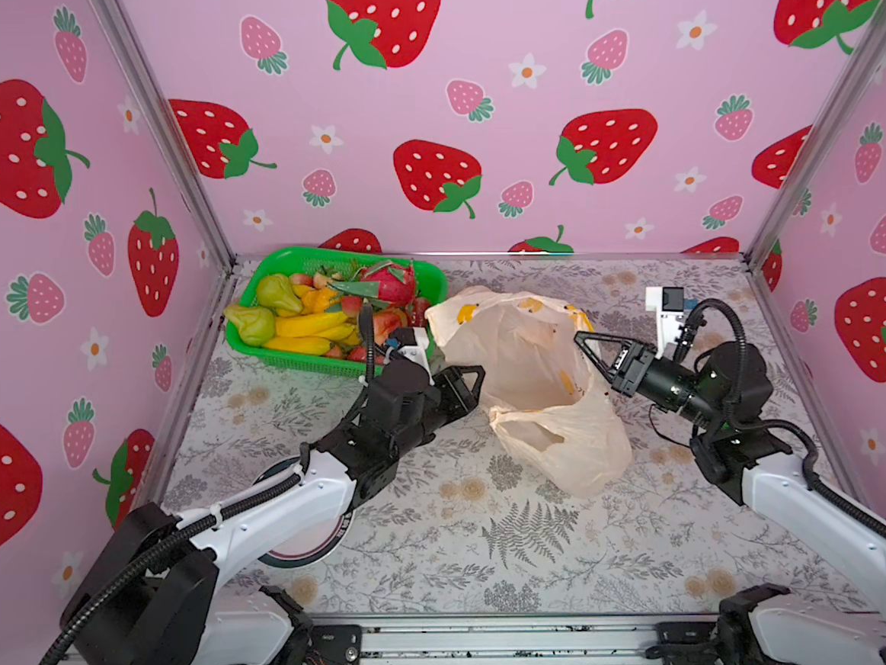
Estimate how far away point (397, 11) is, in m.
0.88
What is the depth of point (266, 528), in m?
0.50
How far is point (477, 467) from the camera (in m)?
0.93
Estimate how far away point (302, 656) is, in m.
0.68
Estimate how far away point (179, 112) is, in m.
1.01
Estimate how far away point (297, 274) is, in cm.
112.5
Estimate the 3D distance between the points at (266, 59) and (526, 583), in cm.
93.4
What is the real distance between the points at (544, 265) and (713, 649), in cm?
75.7
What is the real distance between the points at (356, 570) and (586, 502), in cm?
37.2
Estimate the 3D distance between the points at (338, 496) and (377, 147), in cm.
70.5
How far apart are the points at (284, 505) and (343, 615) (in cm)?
37.2
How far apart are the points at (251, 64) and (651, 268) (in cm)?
88.9
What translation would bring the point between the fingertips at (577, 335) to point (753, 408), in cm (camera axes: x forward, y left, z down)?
-13.5, -16.6, 7.5
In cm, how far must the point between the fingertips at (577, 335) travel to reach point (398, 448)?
27.8
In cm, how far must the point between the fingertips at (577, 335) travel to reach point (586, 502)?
31.3
